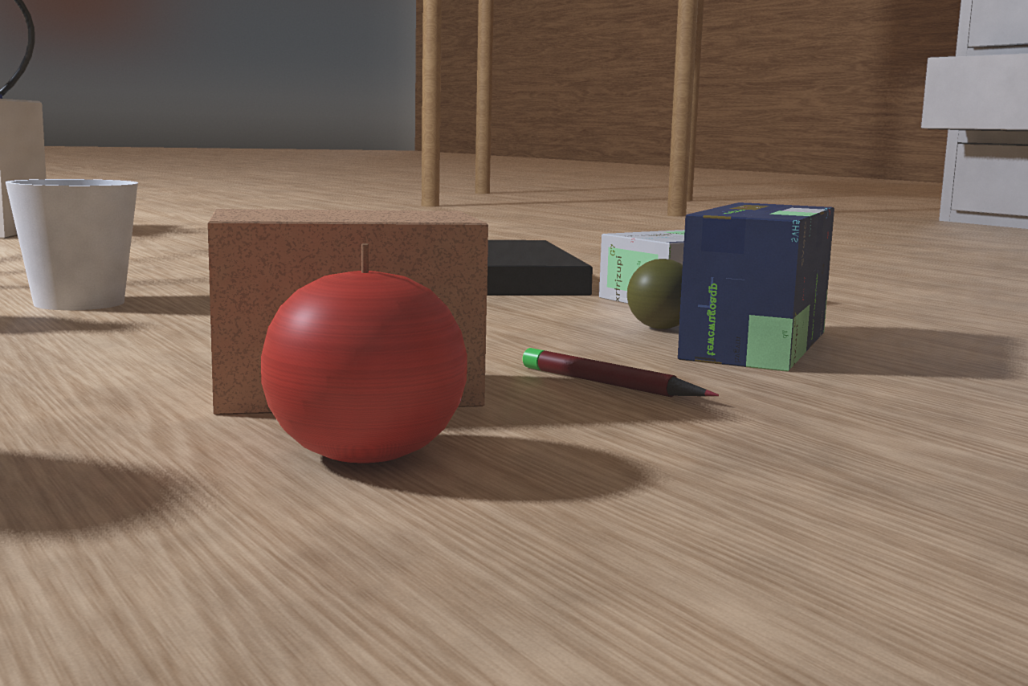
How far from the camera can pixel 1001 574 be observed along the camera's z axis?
304 mm

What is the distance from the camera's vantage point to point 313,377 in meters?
0.36

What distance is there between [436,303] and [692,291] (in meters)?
0.23

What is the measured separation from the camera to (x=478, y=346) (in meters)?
0.47

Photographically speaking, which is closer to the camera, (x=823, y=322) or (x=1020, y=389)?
(x=1020, y=389)

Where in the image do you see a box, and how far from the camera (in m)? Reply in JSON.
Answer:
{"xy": [754, 283], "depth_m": 0.559}

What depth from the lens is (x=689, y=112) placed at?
5.160 ft

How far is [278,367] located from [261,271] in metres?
0.09

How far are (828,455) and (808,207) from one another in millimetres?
269

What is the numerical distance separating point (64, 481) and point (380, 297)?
0.12m

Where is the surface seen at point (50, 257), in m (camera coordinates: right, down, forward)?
(-0.289, -0.053, 0.674)

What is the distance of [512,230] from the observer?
4.275 ft

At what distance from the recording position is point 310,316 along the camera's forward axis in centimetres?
36.3

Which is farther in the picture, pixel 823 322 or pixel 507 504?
pixel 823 322

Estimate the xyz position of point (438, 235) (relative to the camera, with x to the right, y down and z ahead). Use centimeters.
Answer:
(-3.2, -4.5, 45.4)

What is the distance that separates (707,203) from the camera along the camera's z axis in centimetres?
191.7

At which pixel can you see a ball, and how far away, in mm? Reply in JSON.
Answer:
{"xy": [656, 293], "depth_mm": 650}

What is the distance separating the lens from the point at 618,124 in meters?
4.31

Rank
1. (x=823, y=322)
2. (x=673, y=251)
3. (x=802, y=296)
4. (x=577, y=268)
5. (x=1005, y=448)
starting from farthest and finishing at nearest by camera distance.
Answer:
(x=577, y=268)
(x=673, y=251)
(x=823, y=322)
(x=802, y=296)
(x=1005, y=448)
